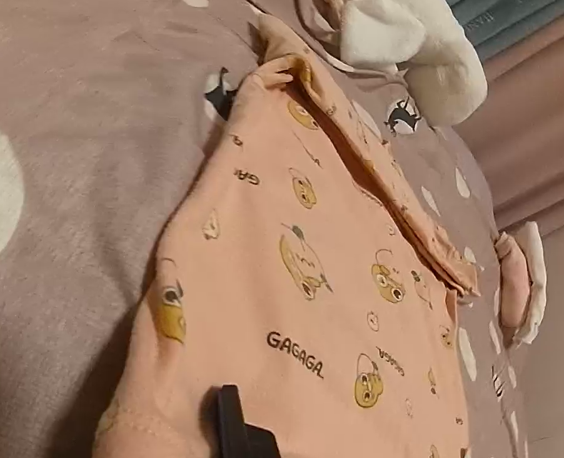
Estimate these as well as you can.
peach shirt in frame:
Yes
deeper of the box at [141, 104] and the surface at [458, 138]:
Not in the image
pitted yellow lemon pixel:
Not in frame
